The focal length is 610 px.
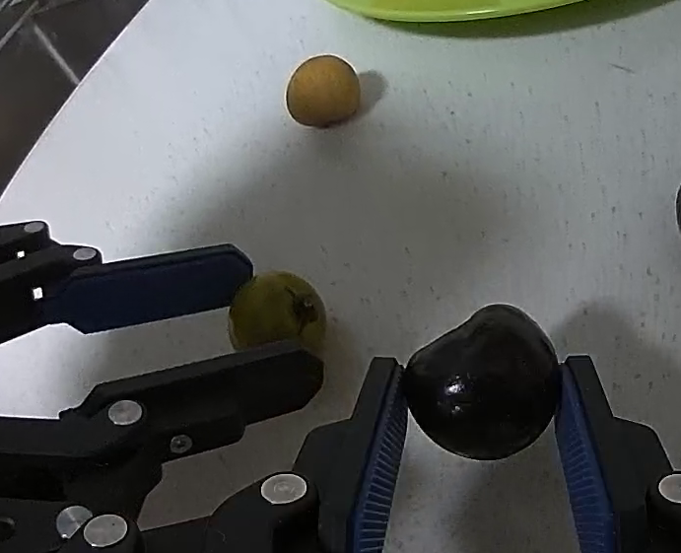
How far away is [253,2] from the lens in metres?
0.309

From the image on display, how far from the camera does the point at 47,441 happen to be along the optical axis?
0.101 m

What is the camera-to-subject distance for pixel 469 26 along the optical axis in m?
0.223

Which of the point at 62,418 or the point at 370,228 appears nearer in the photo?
the point at 62,418

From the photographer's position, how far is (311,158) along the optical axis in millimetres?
219

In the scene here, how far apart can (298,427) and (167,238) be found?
0.103 meters

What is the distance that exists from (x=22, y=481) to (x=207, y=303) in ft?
0.272

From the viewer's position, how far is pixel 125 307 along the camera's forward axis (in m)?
0.160

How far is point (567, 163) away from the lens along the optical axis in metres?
0.170

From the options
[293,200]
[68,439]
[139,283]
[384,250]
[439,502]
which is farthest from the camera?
[293,200]

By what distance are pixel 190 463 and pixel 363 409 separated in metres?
0.094

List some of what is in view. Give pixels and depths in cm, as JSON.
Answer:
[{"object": "dark plum", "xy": [484, 383], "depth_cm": 10.5}]

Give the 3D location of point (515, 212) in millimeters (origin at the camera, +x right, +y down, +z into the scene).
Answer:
(50, -18, 170)

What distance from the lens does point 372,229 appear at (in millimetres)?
190

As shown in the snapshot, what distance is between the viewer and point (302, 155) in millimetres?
222

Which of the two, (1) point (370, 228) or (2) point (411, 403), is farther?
(1) point (370, 228)

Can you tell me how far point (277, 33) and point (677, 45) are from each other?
7.31 inches

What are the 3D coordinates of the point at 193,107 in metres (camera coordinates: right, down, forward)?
(-0.072, -0.077, 0.276)
